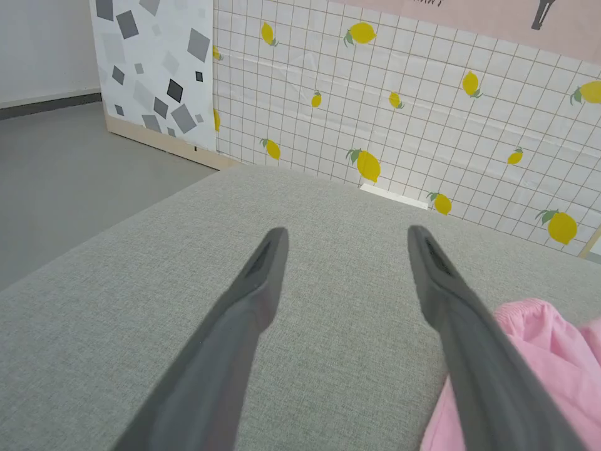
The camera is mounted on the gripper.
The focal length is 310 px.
Please report the distance between the lens and the lemon-patterned grid panel at (439, 113). Give it in centimetres. A rough figure will do.
Roughly 77 cm.
Order the surface at (221, 27) and the surface at (100, 367) by distance to the camera: which is closest?
The surface at (100, 367).
Depth reading at the surface at (374, 327)? Give it in centimetres. A rough figure will do.
Roughly 24 cm.
Can you tell me whether the surface at (359, 298) or the surface at (252, 79) is closer to the camera?
The surface at (359, 298).
Depth to the surface at (594, 199), please. Give it in centimetres. A rough figure will do.
Roughly 70 cm.
